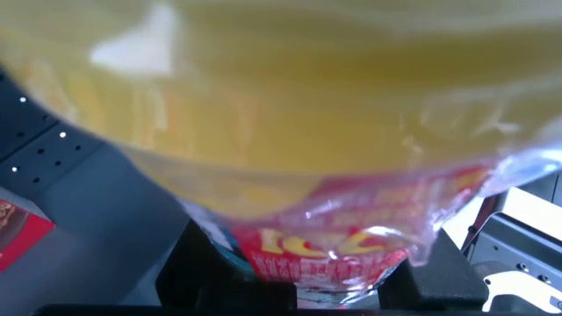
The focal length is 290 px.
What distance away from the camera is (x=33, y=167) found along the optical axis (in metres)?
0.262

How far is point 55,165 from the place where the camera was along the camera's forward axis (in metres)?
0.276

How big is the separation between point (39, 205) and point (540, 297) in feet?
1.762

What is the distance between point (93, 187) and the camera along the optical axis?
0.281 metres

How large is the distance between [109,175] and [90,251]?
0.076 m

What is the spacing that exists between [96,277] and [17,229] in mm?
76

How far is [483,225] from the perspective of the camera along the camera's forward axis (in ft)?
1.215

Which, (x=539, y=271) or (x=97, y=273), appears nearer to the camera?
(x=97, y=273)

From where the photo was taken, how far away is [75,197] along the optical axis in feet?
0.900

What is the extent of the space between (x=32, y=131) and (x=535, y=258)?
560 mm

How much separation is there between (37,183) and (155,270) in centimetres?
14.6

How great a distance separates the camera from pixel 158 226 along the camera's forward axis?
26.1cm

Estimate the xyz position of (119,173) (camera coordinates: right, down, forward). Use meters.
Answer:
(-0.161, 0.011, 0.289)

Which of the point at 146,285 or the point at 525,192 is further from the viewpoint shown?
the point at 525,192

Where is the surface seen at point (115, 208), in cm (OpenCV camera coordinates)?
(-15.6, 4.4, 27.1)

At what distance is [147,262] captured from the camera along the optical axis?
244mm

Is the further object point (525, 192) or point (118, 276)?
point (525, 192)

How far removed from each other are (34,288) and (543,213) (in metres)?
0.554

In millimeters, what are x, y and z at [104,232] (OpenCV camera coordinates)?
(-159, 63, 259)

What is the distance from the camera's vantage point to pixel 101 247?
0.252 metres

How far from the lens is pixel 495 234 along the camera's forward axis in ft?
1.200
